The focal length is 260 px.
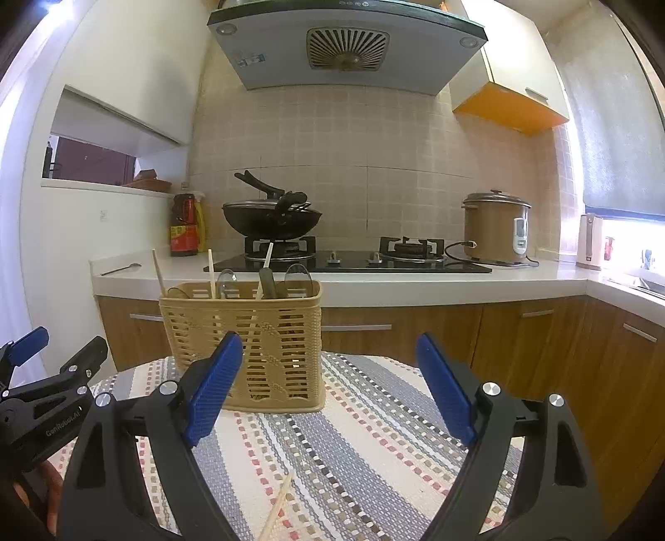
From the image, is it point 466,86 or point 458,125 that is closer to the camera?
point 466,86

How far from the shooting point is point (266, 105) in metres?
0.94

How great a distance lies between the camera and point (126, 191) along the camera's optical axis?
1.935 feet

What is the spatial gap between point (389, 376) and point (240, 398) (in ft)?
0.66

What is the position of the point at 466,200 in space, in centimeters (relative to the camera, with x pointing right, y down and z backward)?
(50.6, -26.2, -83.0)

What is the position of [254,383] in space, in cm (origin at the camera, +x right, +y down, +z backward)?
(-8.4, 12.4, -25.6)

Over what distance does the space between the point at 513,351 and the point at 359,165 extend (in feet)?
2.90

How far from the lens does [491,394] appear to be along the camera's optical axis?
0.07 meters

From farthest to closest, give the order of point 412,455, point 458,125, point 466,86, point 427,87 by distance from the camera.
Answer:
point 458,125, point 427,87, point 466,86, point 412,455

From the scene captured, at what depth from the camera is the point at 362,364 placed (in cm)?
36.9

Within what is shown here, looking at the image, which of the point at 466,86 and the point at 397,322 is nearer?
the point at 397,322

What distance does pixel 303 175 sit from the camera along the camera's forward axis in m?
1.00

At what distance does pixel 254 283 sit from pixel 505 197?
32.47 inches

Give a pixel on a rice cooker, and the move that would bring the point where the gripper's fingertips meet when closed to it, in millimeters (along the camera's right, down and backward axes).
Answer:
[496, 226], offset (557, -186, -597)

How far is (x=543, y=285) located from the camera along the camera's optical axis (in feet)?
1.57

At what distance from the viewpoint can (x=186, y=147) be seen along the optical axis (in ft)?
3.06

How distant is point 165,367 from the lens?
0.33 meters

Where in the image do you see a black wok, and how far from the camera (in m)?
(270, 219), 0.643 m

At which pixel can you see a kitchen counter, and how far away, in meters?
[416, 283], 0.473 meters

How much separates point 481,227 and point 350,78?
0.83 metres
